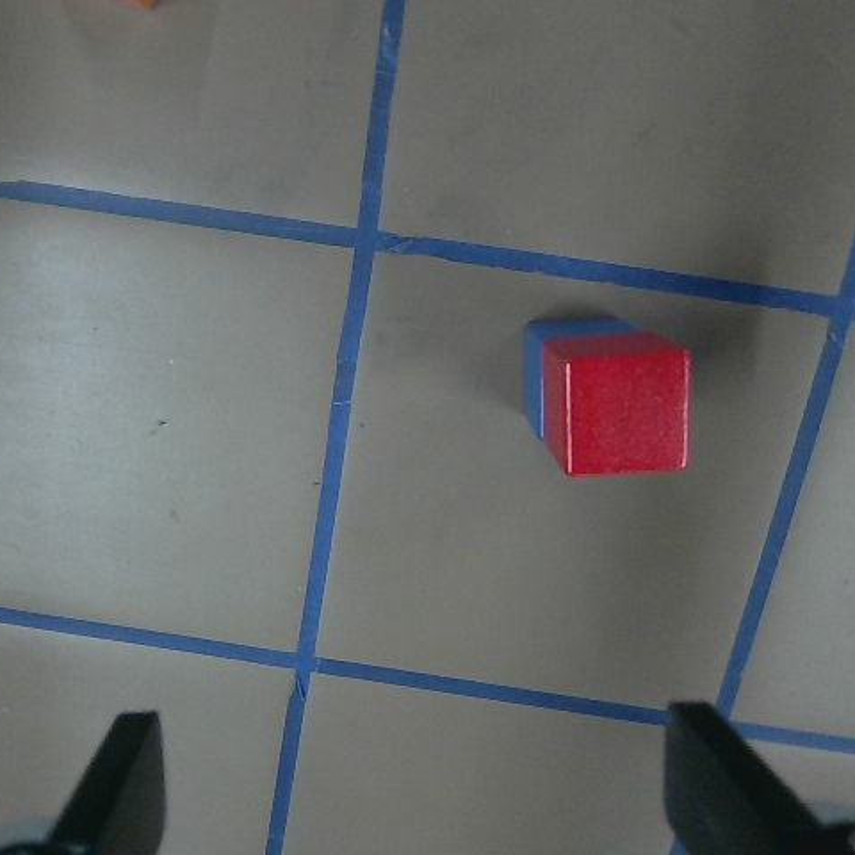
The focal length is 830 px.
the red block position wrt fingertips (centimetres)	9.5 right, then 5.5 up, then 17.4 forward
